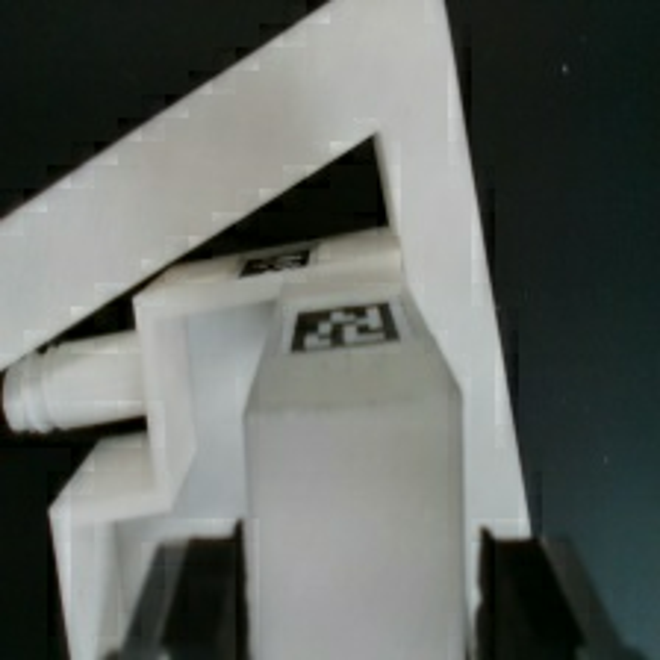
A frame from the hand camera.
Compare point x=310, y=617 with point x=98, y=549: which one is closer to the camera? Reply in plain English. -> Point x=310, y=617, I think.
Estimate the distance between the camera and point x=346, y=540. I need it in centimetres. Reply in plain English. -> 6.7 centimetres from the camera.
Is the gap between the camera and point x=148, y=302 smaller than 21 centimetres? -> Yep
Checking: how far is point x=148, y=302 from point x=634, y=45, in centimetres? Reply in plain English. -> My estimate is 15.1 centimetres.
Point x=634, y=45 vs point x=413, y=131, which is nearer the lens? Reply in plain English. -> It looks like point x=413, y=131 is nearer.
In the actual world, point x=219, y=455 is how far from point x=310, y=617, in centimetres? Reply in plain English. -> It comes to 9.8 centimetres.
